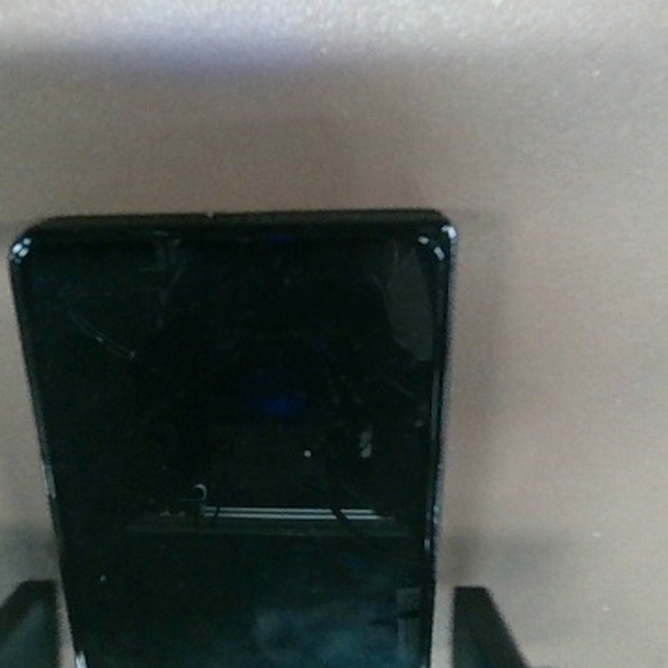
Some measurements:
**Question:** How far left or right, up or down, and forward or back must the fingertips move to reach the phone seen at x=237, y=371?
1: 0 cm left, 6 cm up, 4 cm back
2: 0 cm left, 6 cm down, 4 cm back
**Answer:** 1

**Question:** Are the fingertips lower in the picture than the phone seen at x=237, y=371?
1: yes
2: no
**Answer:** 1

